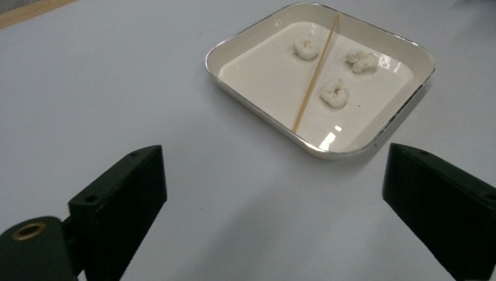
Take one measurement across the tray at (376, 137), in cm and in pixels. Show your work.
Real span: about 15.7 cm
Edge pixels: (258, 21), (399, 125)
Apparent span = sqrt((399 - 258)^2 + (125 - 21)^2) = 175 px
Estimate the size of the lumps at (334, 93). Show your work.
Real span: about 2.0 cm
Edge pixels: (327, 84), (342, 105)
Apparent span = sqrt((342 - 327)^2 + (105 - 84)^2) = 26 px
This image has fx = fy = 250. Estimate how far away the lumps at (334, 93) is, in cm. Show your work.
Depth = focal length * real span / apparent span = 250 * 2.0 / 26 = 19.2 cm
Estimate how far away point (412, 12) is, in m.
0.284
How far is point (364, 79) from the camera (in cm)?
21.8
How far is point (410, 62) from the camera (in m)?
0.223
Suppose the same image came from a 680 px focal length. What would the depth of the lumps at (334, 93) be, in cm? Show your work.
Depth = focal length * real span / apparent span = 680 * 2.0 / 26 = 52.3 cm
